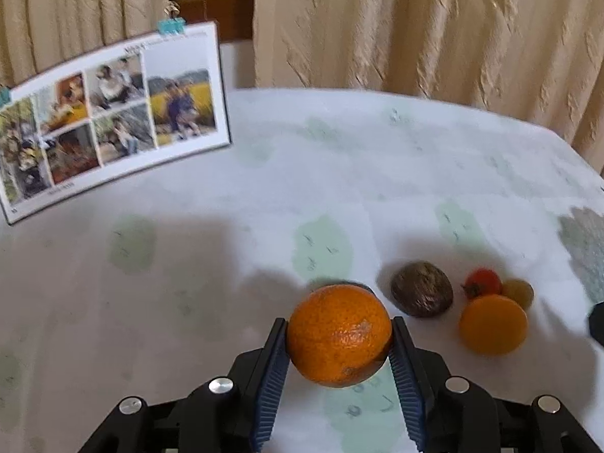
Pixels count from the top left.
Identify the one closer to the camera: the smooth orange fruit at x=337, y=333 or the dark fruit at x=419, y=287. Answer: The smooth orange fruit.
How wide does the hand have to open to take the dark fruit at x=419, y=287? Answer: 1.4 in.
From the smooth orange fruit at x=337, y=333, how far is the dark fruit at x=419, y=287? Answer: 3.9 in.
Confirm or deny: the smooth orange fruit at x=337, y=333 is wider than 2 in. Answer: No.
